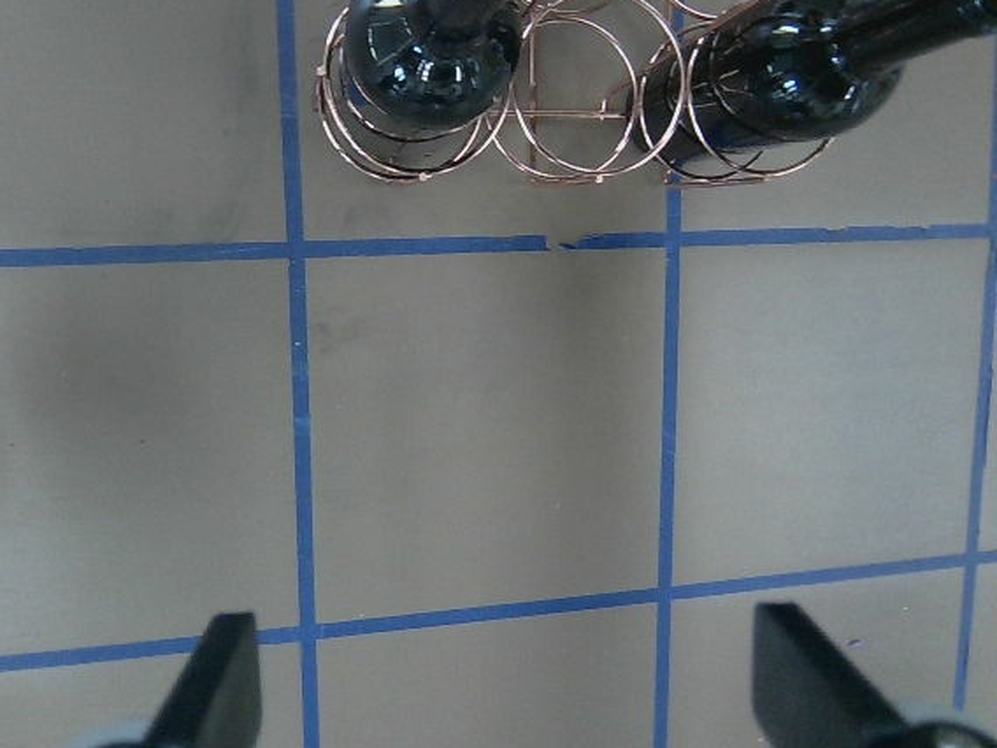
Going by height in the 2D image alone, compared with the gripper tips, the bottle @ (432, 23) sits higher.
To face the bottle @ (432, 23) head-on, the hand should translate 1.5 centimetres left and 15.2 centimetres up.
